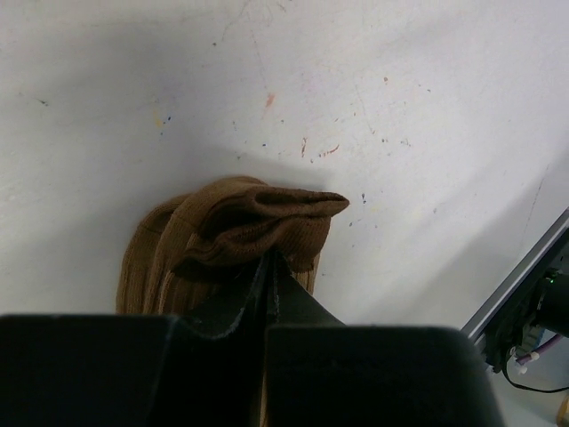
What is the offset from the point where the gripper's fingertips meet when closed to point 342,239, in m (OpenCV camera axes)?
(0.038, -0.004, 0.042)

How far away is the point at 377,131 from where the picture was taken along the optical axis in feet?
0.61

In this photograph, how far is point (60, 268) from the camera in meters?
0.11

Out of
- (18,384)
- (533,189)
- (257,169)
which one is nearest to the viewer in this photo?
(18,384)

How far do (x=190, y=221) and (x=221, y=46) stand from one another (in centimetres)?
6.6

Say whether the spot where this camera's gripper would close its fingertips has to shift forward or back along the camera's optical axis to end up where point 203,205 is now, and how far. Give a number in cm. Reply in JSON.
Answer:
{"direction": "back", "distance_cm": 2.6}

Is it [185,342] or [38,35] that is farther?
[38,35]

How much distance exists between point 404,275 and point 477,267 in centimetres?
11.0

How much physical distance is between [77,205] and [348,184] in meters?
0.12

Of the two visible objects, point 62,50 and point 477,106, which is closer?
point 62,50

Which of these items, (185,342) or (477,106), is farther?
(477,106)

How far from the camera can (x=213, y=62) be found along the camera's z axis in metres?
0.13

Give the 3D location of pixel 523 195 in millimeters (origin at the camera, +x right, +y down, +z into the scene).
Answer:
(224, -19, 322)

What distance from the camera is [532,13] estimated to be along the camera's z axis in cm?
25.3

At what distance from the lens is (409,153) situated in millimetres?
207

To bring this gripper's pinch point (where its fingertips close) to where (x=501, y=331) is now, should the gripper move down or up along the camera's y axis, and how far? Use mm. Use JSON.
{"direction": "down", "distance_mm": 97}

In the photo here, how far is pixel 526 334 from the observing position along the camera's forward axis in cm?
36.9

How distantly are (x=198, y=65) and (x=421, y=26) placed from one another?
0.436ft

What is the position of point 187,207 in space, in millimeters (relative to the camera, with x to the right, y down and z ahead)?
(-35, -3, 123)

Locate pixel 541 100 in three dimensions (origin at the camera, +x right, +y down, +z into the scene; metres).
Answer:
(0.223, -0.099, 0.297)

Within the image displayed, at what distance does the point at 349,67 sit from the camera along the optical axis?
0.543 ft

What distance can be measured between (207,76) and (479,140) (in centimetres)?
21.2

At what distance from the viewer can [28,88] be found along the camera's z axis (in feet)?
0.32

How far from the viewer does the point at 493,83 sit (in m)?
0.24

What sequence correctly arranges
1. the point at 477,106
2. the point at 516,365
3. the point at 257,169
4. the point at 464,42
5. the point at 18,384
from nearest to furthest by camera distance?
1. the point at 18,384
2. the point at 257,169
3. the point at 464,42
4. the point at 477,106
5. the point at 516,365

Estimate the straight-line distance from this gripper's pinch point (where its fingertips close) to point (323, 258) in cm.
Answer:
4.6

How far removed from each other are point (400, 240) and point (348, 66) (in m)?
0.11
